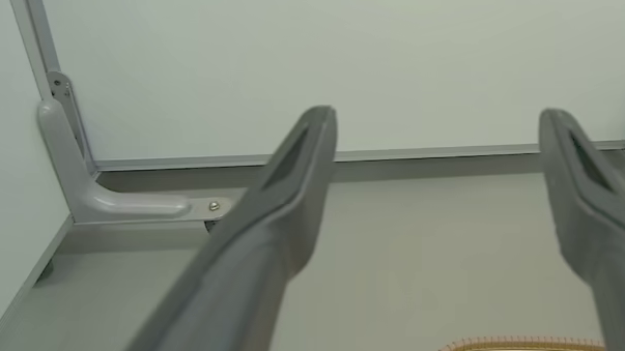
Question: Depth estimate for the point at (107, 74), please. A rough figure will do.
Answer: 808 mm

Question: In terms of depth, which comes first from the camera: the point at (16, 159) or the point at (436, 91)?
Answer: the point at (16, 159)

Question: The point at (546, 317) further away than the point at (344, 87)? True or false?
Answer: false

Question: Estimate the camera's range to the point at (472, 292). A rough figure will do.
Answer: 721 mm

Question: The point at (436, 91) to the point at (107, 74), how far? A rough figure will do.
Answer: 500 mm

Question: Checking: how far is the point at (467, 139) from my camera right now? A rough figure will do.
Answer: 865 mm

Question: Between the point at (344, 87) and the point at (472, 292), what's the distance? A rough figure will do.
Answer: 364 mm

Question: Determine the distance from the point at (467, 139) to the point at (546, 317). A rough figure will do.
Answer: 322 mm

